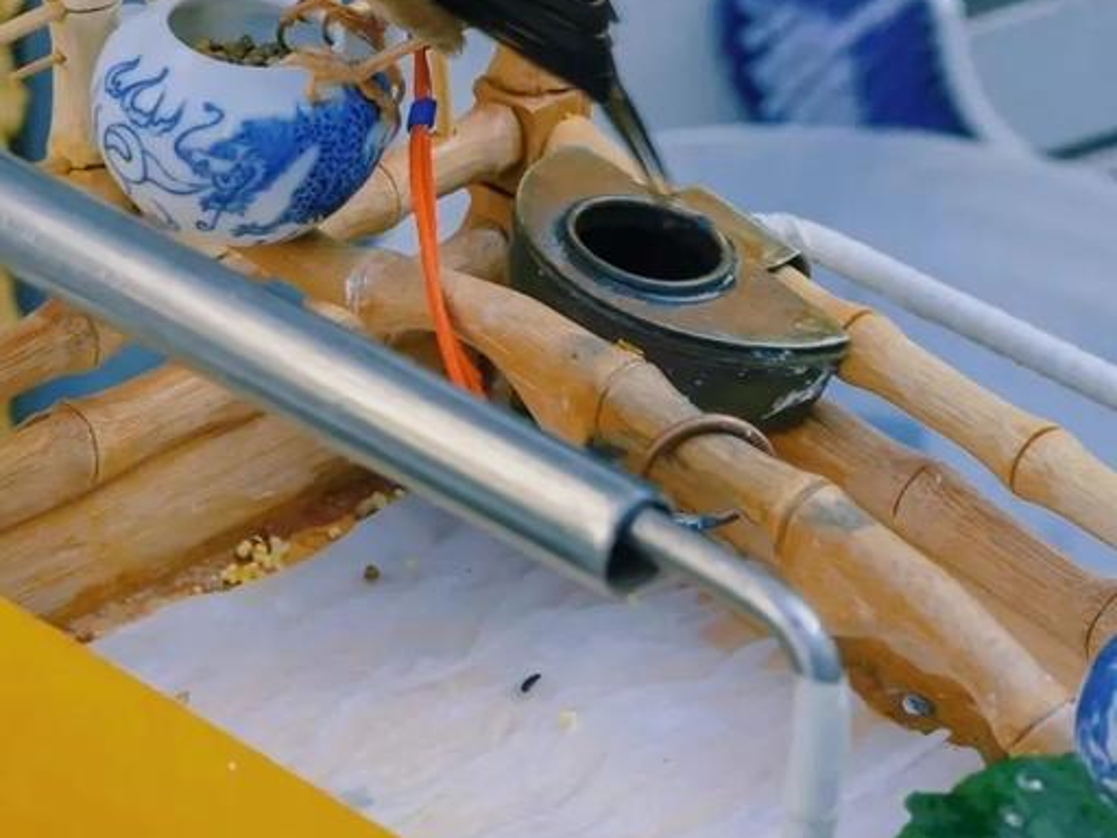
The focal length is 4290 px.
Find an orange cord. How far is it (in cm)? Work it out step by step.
Pixel: (428, 228)
Edges: (415, 53), (454, 385)
Span in the image = √((454 - 415)² + (385 - 53)²) = 334 px
Physical span ≈ 5.4 cm
Distance = focal length · physical span / span in the image = 4290 · 5.4 / 334 = 69.4 cm
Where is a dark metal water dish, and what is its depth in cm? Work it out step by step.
Pixel: (673, 284)
Edges: (520, 188), (825, 380)
Span in the image = √((825 - 520)² + (380 - 188)²) = 360 px
Physical span ≈ 6.5 cm
Distance = focal length · physical span / span in the image = 4290 · 6.5 / 360 = 77.5 cm
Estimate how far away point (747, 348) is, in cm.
75.1
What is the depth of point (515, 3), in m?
0.695
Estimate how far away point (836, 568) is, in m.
0.681
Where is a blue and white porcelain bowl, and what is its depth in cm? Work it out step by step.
Pixel: (230, 121)
Edges: (101, 55), (358, 186)
Span in the image = √((358 - 101)² + (186 - 55)²) = 288 px
Physical span ≈ 4.8 cm
Distance = focal length · physical span / span in the image = 4290 · 4.8 / 288 = 71.5 cm
